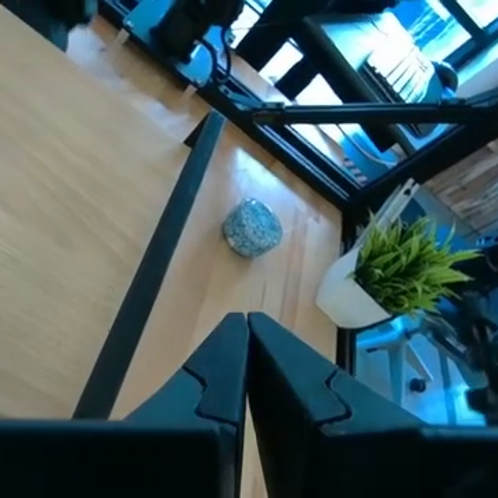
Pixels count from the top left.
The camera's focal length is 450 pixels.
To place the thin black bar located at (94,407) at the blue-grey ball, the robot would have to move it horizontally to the right in the image.
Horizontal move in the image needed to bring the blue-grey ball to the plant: right.
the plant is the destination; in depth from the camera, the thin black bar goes farther
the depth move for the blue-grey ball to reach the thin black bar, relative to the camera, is closer
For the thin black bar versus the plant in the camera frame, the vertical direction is down.
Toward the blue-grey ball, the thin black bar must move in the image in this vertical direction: up.
